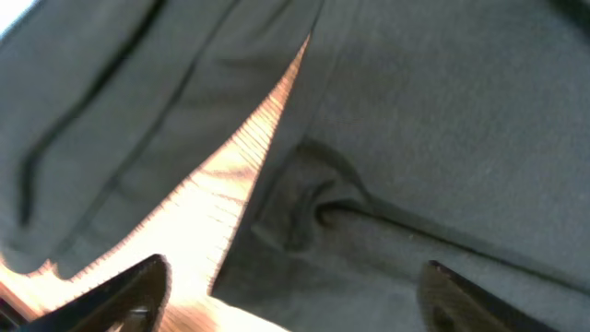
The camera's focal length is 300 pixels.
Aligning the TCP with the grey garment @ x=427, y=169 requires a shift to the right.
Along the gripper's pointing direction, the grey garment @ x=427, y=169 lies ahead of the fingertips by 3 in.
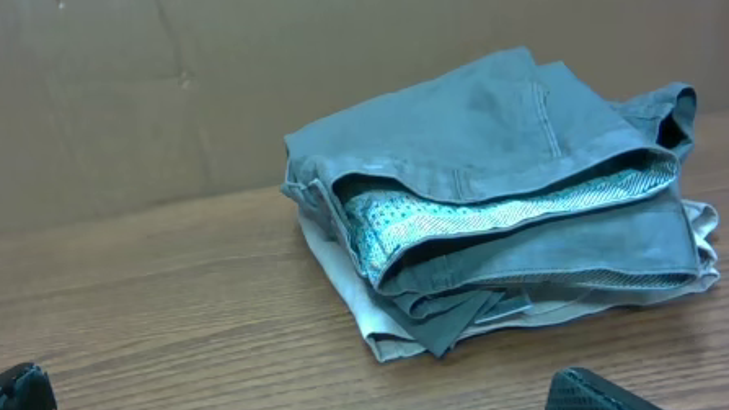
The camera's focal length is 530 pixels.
Aligning the TCP with the grey garment @ x=552, y=306 requires a shift to the right.
Along the gripper's pointing direction, the grey garment @ x=552, y=306 lies ahead of the fingertips by 8 in.
